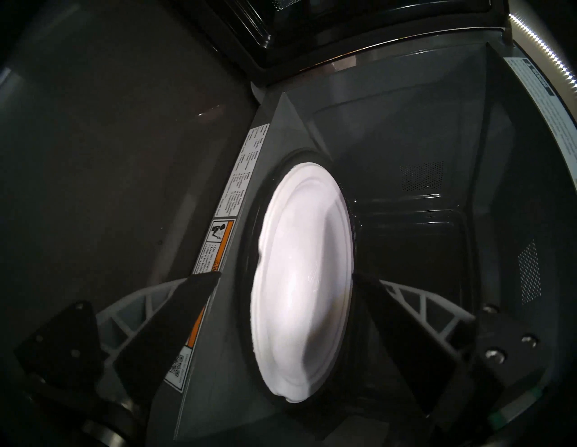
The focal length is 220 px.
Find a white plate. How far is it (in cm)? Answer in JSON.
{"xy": [303, 283], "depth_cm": 24.7}
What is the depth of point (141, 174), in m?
0.158
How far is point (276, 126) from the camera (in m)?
0.240
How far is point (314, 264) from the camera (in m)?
0.274
